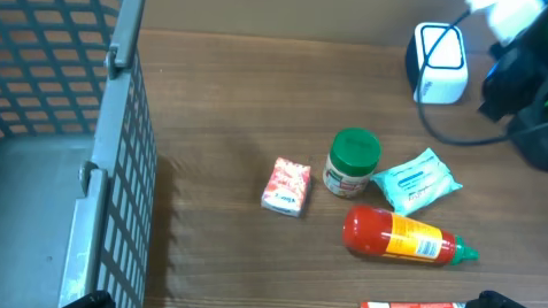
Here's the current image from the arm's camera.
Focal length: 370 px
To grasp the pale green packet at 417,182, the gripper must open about 68 millimeters.
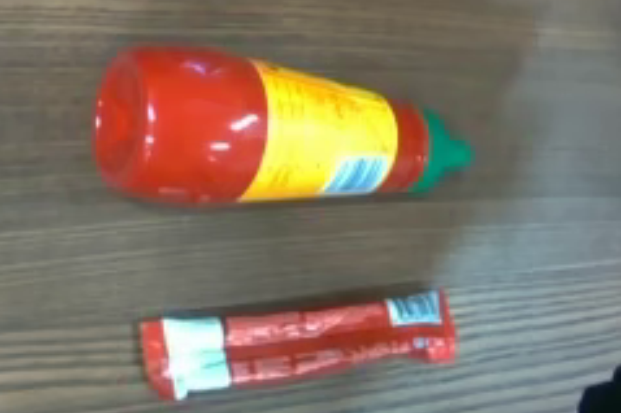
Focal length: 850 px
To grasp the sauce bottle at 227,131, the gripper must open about 51 millimeters.
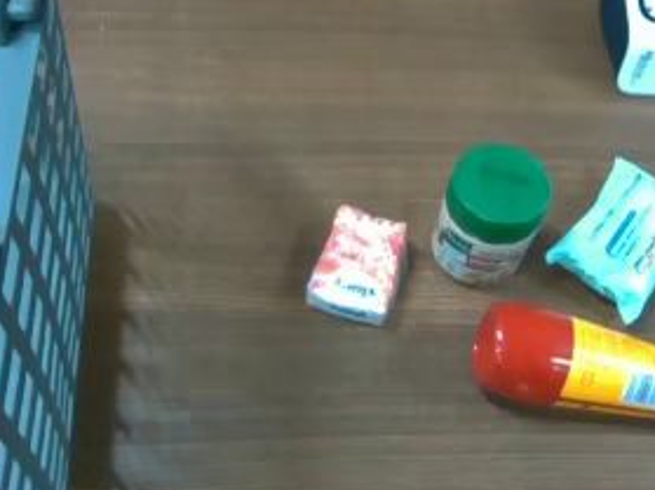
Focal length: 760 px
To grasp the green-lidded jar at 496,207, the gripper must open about 62 millimeters.
